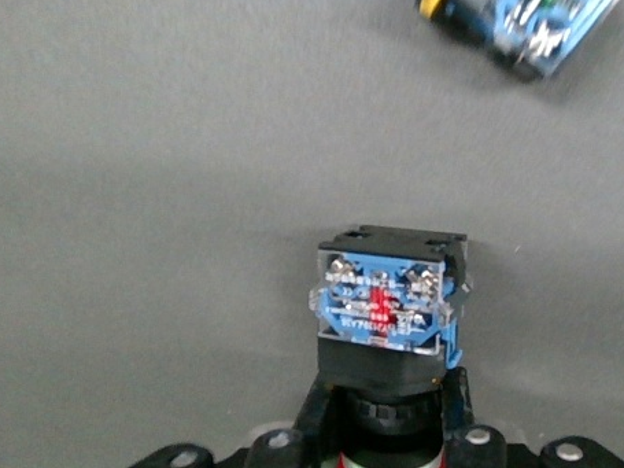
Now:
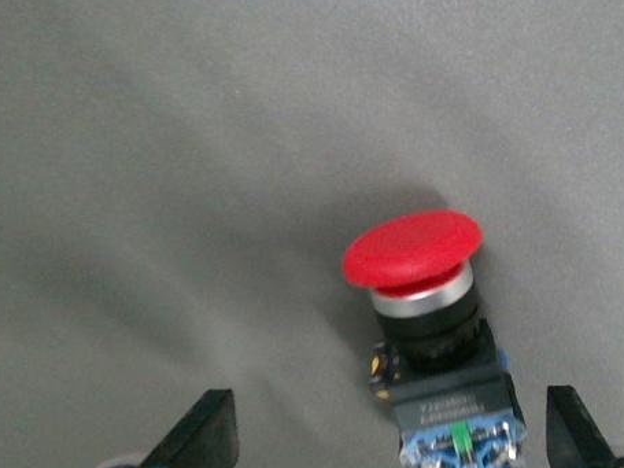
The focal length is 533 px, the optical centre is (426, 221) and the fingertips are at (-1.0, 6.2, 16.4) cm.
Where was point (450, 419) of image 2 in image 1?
out of view
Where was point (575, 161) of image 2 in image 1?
out of view
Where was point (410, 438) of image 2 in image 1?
[494, 13]
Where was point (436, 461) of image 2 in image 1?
[540, 25]
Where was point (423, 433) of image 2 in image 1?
out of view
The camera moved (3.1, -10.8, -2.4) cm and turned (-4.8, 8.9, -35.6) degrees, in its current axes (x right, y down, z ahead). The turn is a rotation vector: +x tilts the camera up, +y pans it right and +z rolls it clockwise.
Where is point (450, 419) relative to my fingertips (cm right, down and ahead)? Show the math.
In image 1: out of view, so can't triangulate
Depth by eye ≈ 14.8 cm
Right of the camera = (x - centre x) · depth / focal length = (450 - 426) · 14.8 / 533 = 0.7 cm
Down from the camera = (y - centre y) · depth / focal length = (419 - 221) · 14.8 / 533 = 5.5 cm
Offset = (right, down, depth) - fingertips = (0.7, 5.5, 14.8) - (-1.0, 6.2, 16.4) = (1.7, -0.7, -1.6) cm
If I closed now, would that point be between the fingertips? yes
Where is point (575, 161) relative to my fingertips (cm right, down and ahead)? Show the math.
In image 1: out of view, so can't triangulate
Depth by eye ≈ 15.9 cm
Right of the camera = (x - centre x) · depth / focal length = (575 - 426) · 15.9 / 533 = 4.4 cm
Down from the camera = (y - centre y) · depth / focal length = (161 - 221) · 15.9 / 533 = -1.8 cm
Offset = (right, down, depth) - fingertips = (4.4, -1.8, 15.9) - (-1.0, 6.2, 16.4) = (5.4, -8.0, -0.5) cm
If I closed now, would that point be between the fingertips? no
